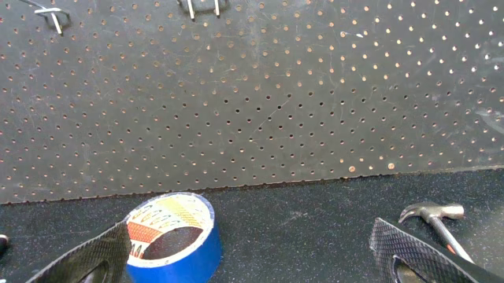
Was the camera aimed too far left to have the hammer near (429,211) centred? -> Yes
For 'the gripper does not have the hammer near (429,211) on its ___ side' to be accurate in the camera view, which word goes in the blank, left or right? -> Left
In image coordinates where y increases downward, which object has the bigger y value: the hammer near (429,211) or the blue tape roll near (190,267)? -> The blue tape roll
